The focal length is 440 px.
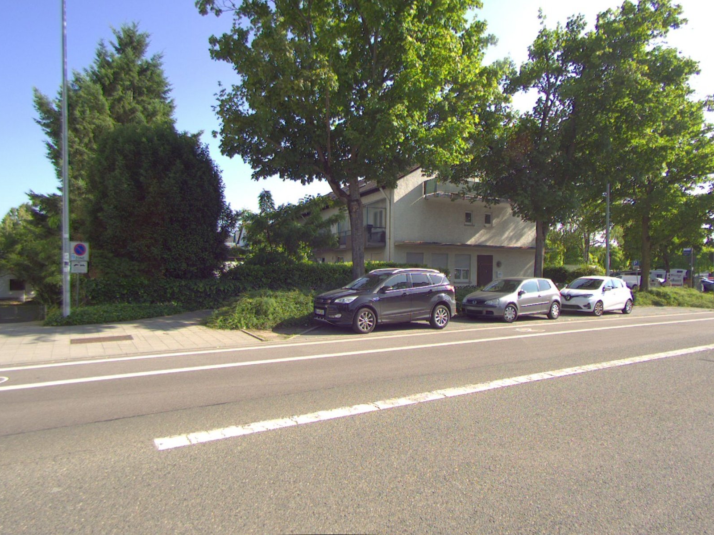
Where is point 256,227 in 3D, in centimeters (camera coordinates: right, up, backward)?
(-434, 165, -1879)

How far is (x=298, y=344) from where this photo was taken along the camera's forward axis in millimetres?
9121

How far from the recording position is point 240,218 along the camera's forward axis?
18.7 meters

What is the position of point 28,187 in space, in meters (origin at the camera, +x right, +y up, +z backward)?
(-17.68, 4.17, -22.76)

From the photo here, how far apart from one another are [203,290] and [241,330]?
558 cm

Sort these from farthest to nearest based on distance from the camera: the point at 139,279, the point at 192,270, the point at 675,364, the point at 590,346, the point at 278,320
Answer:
the point at 192,270 → the point at 139,279 → the point at 278,320 → the point at 590,346 → the point at 675,364

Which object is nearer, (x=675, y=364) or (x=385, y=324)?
(x=675, y=364)

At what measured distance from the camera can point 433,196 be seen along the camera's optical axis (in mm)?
27699

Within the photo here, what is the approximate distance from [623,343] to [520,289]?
6.00m

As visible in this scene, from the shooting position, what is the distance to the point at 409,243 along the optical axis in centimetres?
2696

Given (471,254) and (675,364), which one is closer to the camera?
(675,364)

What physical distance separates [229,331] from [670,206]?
930 inches

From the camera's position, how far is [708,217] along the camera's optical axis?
86.5 ft

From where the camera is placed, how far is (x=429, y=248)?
2759 cm

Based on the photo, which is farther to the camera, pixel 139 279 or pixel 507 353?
pixel 139 279

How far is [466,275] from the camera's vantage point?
28973 mm

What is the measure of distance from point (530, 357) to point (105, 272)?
12.7 meters

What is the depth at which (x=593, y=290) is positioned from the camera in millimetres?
18388

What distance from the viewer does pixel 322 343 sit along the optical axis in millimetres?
9406

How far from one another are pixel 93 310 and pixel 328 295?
678 centimetres

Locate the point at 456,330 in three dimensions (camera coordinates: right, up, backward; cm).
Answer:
(260, -160, -1172)

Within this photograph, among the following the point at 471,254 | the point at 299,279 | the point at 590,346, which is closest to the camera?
the point at 590,346

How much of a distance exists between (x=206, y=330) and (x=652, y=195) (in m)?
25.2
